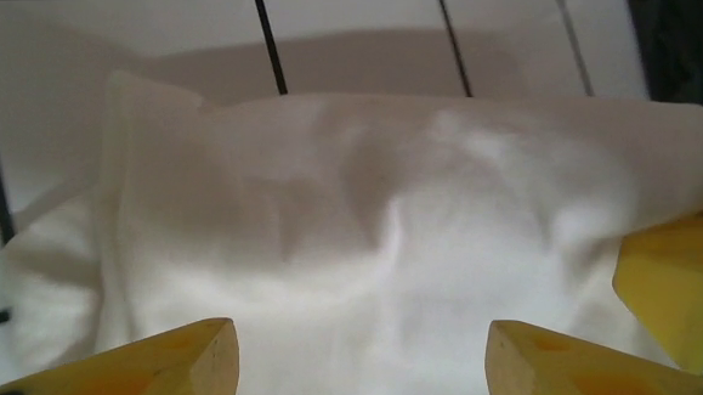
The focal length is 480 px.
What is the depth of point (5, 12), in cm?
15.3
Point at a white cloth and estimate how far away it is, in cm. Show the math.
Position in the image: (493, 225)
Endpoints: (7, 256), (609, 288)
Span in the image = √((609 - 7)² + (288 - 256)²) = 603 px
True span ≈ 20.2 cm
Depth = focal length · true span / span in the image = 480 · 20.2 / 603 = 16.1 cm
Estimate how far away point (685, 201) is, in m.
0.18
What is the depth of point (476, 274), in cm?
16.2
